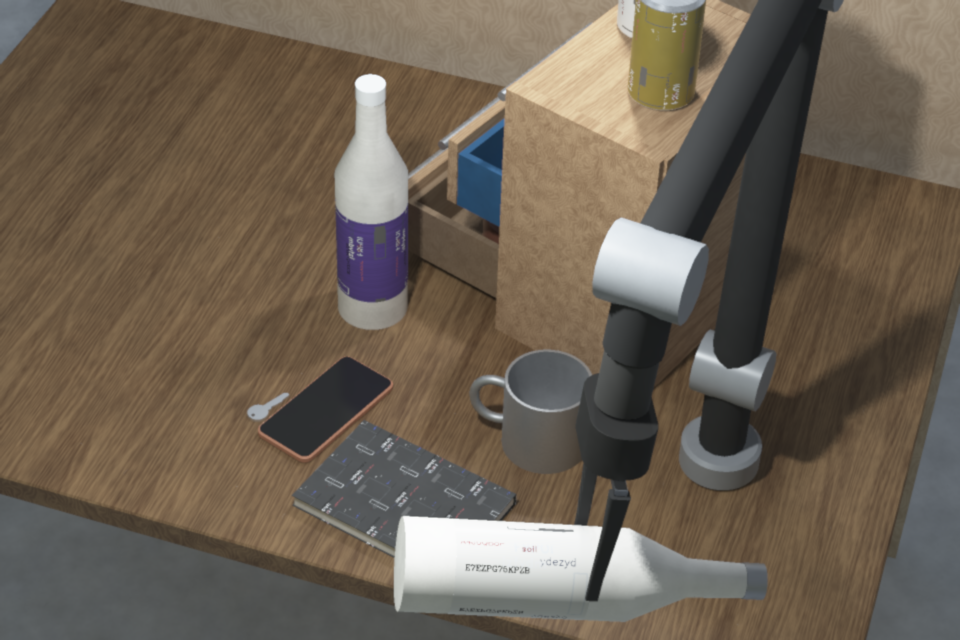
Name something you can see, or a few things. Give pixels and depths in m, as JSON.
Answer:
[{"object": "phone", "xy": [325, 409], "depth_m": 2.143}, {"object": "key", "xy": [263, 410], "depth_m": 2.146}]

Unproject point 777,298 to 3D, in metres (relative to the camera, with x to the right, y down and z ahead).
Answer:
(0.329, -0.024, 2.299)

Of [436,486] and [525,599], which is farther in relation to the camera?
[436,486]

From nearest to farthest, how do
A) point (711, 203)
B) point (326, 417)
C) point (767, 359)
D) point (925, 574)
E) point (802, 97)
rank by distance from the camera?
point (711, 203) < point (802, 97) < point (767, 359) < point (326, 417) < point (925, 574)

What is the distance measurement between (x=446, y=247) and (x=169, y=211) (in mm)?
340

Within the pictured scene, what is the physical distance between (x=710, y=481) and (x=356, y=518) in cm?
35.6

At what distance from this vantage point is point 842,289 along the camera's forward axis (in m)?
2.313

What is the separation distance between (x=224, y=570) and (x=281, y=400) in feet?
2.643

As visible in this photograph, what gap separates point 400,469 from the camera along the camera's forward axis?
6.806 ft

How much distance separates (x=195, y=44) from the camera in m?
2.617

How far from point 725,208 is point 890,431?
29.0 cm

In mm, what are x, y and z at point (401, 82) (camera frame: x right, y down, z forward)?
(-97, -294, 2571)

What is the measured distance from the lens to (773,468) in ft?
6.925

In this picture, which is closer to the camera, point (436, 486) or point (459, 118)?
point (436, 486)

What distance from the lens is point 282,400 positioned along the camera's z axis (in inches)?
84.96

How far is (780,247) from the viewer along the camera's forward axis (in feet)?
6.294

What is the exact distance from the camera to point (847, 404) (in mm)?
2181

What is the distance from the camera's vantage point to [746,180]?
73.81 inches
